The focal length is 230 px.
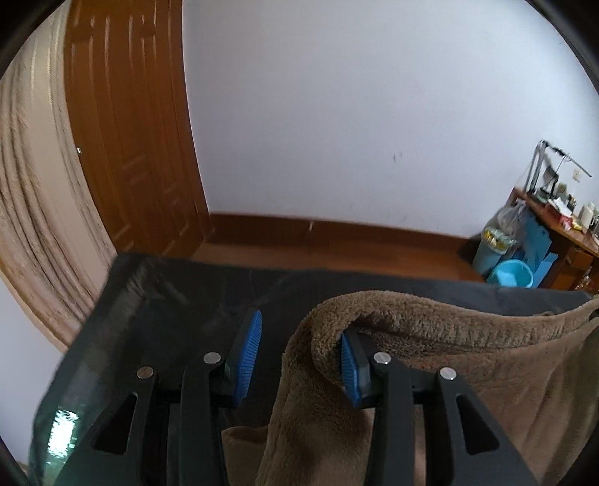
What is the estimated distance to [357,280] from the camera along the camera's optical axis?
10.83 inches

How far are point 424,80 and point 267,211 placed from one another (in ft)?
4.439

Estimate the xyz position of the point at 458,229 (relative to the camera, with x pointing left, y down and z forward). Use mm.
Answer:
(-1196, -168, 1363)

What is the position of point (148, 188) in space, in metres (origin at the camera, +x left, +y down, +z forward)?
(0.799, -0.347, 1.021)

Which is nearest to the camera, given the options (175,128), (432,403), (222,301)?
(432,403)

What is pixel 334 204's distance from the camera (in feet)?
4.836

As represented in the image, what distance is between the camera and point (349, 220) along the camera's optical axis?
5.020ft

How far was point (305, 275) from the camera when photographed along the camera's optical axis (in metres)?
0.284

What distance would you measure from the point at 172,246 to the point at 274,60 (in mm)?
1290

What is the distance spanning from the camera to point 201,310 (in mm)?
240

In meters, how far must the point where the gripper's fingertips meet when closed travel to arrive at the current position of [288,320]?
0.109

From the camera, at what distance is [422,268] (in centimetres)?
142.2

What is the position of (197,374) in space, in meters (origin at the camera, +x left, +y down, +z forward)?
(0.033, 0.041, 0.064)

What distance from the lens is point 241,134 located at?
1275 millimetres

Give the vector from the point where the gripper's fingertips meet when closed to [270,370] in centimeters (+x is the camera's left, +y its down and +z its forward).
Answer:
(2.3, 7.4, 5.9)

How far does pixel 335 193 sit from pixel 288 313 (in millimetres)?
1290

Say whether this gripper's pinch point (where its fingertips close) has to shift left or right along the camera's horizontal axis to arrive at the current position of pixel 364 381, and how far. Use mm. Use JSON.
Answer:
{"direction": "right", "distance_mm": 24}

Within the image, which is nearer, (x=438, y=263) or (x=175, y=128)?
(x=175, y=128)

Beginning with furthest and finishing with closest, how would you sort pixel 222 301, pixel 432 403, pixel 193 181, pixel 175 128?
pixel 193 181 > pixel 175 128 > pixel 222 301 > pixel 432 403

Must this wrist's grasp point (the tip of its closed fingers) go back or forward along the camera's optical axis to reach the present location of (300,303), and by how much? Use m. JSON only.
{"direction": "forward", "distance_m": 0.120}

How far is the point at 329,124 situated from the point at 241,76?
607mm

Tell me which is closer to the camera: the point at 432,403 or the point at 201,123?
the point at 432,403

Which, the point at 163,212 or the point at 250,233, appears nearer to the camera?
the point at 163,212

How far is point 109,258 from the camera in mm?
611

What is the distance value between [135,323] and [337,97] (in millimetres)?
1311

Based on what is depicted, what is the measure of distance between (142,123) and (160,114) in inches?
6.09

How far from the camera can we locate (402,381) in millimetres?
61
